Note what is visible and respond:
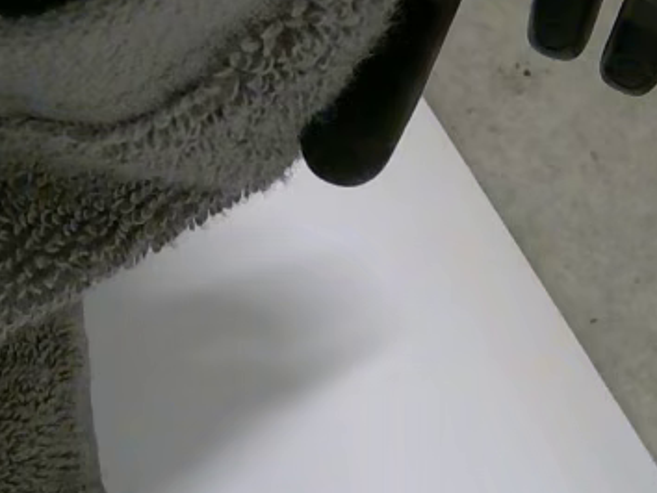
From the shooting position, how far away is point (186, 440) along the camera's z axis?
206mm

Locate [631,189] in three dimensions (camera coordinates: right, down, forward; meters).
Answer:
(0.222, -0.042, 0.530)

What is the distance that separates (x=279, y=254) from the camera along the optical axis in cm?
29.7

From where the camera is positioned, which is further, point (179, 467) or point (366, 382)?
point (366, 382)

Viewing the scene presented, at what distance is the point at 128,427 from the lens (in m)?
0.19

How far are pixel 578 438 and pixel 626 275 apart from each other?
15.2 centimetres

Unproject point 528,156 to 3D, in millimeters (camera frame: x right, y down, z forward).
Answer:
(155, -70, 563)

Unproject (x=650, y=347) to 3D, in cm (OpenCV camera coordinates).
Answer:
(24.0, 7.5, 53.7)

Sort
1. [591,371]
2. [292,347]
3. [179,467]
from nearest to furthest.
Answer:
[179,467] < [292,347] < [591,371]

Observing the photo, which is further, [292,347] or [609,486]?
[609,486]

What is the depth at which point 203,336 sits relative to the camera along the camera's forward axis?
23.5cm

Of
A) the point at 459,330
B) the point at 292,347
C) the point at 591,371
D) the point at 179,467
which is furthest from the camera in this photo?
the point at 591,371

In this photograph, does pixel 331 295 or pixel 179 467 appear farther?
pixel 331 295

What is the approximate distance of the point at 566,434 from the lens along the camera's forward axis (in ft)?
1.43

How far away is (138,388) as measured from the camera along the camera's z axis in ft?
0.66

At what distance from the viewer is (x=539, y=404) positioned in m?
0.43

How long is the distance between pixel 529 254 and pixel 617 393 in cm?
12.5

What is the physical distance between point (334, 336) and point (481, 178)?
0.32 m

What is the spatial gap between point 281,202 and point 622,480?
306 mm

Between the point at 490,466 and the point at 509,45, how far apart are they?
0.35m

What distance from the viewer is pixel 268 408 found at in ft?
0.79

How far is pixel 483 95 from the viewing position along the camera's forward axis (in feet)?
1.88

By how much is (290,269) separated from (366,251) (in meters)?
0.07
